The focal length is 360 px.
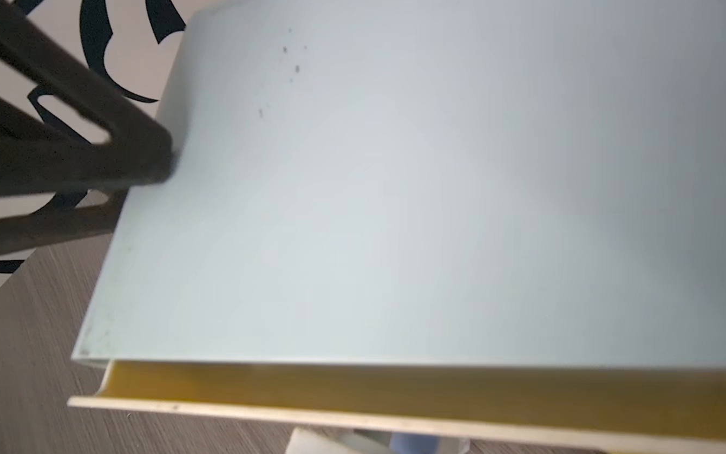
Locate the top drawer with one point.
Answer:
(424,421)

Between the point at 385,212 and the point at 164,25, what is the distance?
513mm

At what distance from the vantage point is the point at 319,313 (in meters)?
0.073

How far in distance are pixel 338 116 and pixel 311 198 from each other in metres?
0.024

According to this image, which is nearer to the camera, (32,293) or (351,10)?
(351,10)

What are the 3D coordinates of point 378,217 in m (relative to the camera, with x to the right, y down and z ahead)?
(0.003, -0.002, 0.079)

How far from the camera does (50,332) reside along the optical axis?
0.358m

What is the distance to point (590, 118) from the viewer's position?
0.071 meters

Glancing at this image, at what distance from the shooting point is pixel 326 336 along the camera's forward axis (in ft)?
0.229

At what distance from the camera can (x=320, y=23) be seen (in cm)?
12.2

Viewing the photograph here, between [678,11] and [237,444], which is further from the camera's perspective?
[237,444]

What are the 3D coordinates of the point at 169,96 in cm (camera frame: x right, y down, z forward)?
(-6.9, -4.2, 13.5)

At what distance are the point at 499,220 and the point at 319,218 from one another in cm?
4.0

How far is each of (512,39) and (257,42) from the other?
8.4cm

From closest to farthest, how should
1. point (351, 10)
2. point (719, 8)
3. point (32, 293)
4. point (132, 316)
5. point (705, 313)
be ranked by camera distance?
point (705, 313) < point (719, 8) < point (132, 316) < point (351, 10) < point (32, 293)

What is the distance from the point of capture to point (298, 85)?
11.1cm

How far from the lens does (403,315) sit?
6.6 cm

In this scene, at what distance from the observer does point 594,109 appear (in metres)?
0.071
